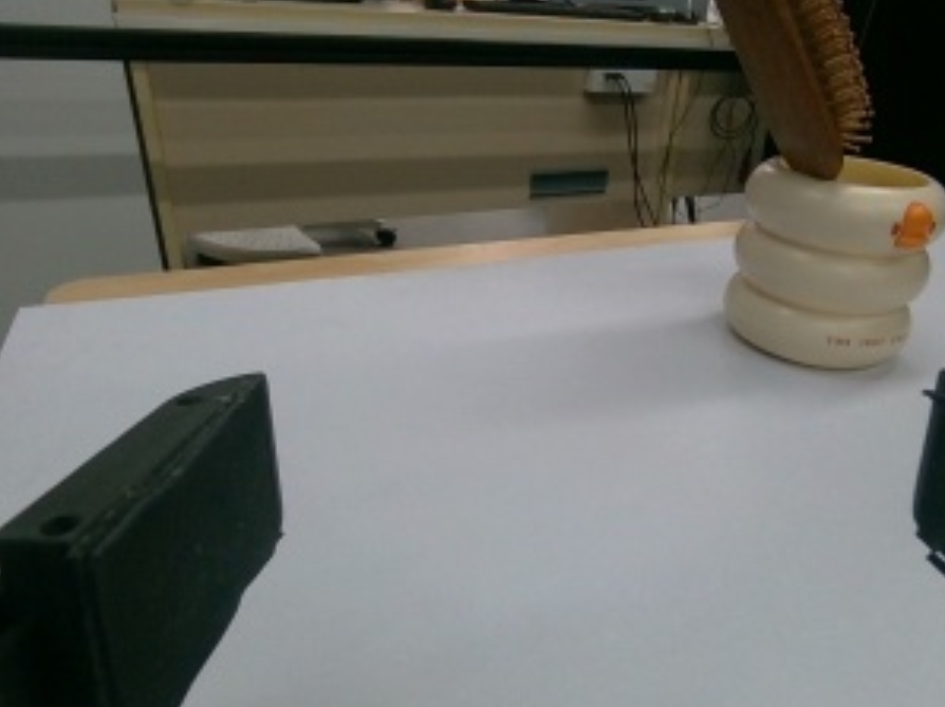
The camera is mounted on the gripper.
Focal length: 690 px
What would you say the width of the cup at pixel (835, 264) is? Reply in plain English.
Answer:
For the cup at pixel (835, 264), the width is 3.9 inches.
